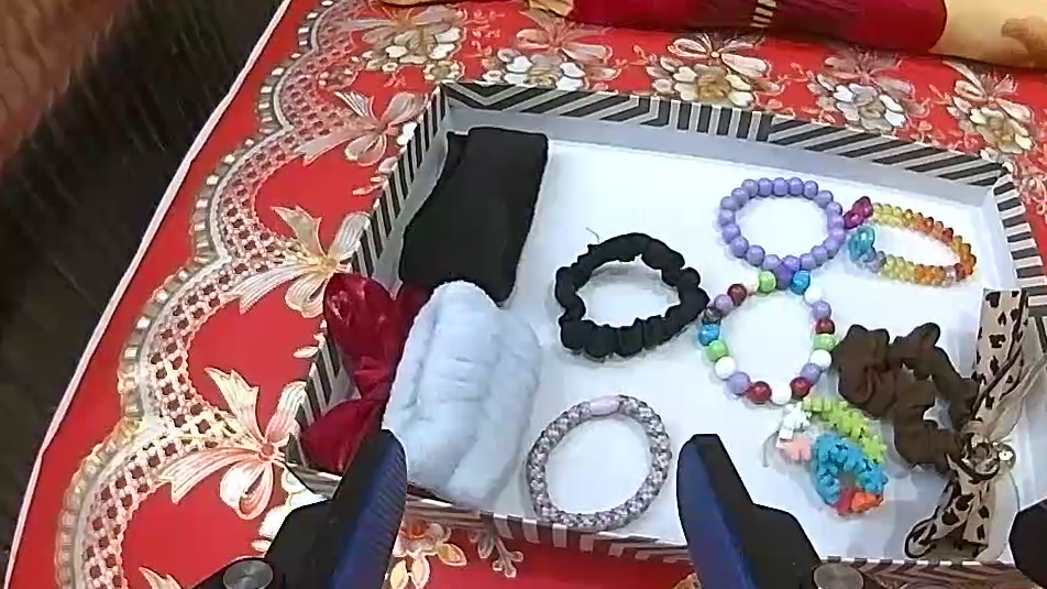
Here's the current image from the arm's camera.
Operator: Which is horizontally closer to the right edge of the image, the red bow or the black scrunchie at (580, 331)?
A. the black scrunchie B. the red bow
Robot: A.
Operator: The red bow would vanish from the frame earliest under a pan in which direction, left or right?
A. left B. right
Robot: B.
Operator: If the photo were rotated 180 degrees, which side of the black scrunchie at (580, 331) would the brown scrunchie at (891, 382) be on, right or left?
A. right B. left
Robot: B.
